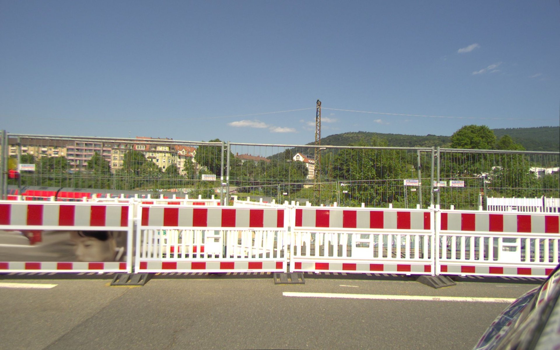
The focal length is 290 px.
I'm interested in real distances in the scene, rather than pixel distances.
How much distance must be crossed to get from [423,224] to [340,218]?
13.1 feet

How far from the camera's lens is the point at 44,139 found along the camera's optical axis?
4.62 metres

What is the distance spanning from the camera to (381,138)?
71.5ft

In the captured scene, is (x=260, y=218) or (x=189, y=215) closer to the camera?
(x=260, y=218)

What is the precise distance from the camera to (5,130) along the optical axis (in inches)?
177

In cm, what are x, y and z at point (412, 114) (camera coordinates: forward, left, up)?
(2894, -1363, 551)

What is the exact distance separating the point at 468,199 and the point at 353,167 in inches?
295

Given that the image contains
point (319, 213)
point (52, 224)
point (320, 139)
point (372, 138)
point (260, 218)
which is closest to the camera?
point (52, 224)

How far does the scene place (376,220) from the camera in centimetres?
1423

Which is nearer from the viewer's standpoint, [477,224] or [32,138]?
[32,138]

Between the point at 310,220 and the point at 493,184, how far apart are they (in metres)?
13.2

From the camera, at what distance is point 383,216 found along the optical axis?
15826 mm

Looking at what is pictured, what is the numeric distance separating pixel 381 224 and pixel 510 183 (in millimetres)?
11806

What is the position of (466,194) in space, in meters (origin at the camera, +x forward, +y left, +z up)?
(18.38, -12.05, -1.43)

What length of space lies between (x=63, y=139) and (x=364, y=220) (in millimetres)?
12889

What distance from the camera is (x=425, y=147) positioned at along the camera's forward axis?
4.69 meters

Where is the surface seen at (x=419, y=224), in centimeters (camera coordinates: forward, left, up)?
(1351, -669, -235)

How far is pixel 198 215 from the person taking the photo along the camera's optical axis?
78.5ft

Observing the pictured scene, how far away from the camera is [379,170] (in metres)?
20.3

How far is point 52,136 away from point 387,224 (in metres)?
13.3

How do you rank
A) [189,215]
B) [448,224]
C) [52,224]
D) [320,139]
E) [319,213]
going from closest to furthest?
[52,224]
[448,224]
[319,213]
[189,215]
[320,139]

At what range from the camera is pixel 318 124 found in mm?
31392

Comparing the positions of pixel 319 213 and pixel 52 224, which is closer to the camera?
pixel 52 224
